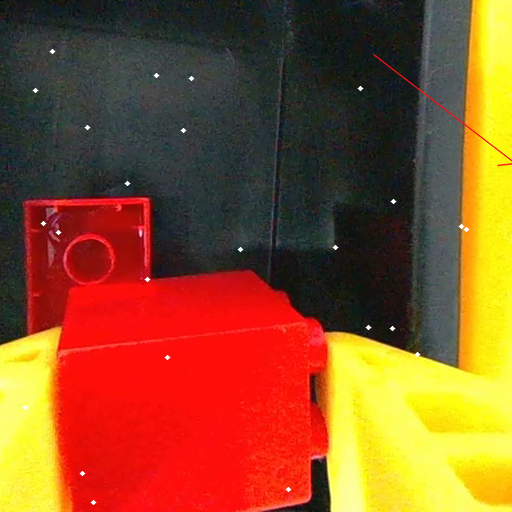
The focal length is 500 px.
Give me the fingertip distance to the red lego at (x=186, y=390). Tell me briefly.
0.7 inches in a straight line.
